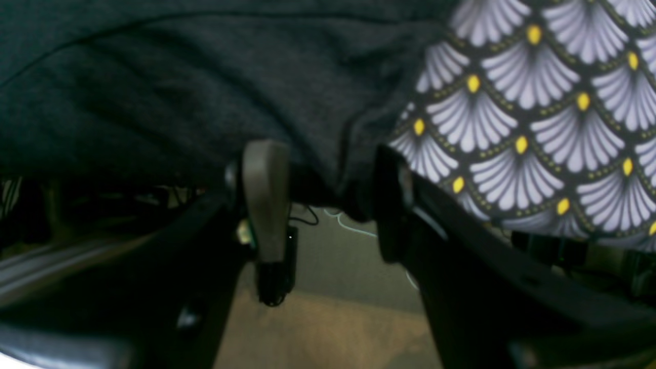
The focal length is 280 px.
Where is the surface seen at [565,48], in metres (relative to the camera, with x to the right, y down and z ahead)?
(0.088, -0.050, 0.103)

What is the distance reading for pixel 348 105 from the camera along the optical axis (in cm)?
11.6

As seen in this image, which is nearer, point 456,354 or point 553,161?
point 456,354

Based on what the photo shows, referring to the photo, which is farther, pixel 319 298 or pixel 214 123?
pixel 319 298

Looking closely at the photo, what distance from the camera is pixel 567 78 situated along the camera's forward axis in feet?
0.34

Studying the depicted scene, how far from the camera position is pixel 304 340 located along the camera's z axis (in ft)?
3.09

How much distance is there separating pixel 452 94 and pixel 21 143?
0.669 feet

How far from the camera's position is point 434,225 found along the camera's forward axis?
0.07 metres

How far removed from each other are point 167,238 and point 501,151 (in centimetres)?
11.8

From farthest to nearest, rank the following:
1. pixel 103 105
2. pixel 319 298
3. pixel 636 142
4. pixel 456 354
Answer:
pixel 319 298, pixel 103 105, pixel 636 142, pixel 456 354

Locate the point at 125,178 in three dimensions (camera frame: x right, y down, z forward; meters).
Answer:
(-0.101, -0.003, 0.139)

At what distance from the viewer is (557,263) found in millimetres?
743

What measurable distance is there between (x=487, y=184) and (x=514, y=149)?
0.02m

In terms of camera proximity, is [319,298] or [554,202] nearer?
[554,202]

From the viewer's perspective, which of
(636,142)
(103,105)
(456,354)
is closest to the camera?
(456,354)

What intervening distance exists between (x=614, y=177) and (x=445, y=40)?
83 millimetres

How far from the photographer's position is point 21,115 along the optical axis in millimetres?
132

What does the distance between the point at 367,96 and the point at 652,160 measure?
0.359 feet

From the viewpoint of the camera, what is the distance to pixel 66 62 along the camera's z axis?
0.12m

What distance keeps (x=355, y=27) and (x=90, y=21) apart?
0.383 ft

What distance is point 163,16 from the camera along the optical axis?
11.8 centimetres

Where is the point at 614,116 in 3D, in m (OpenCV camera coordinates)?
(0.106, -0.026, 0.103)

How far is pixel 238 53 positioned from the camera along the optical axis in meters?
0.12
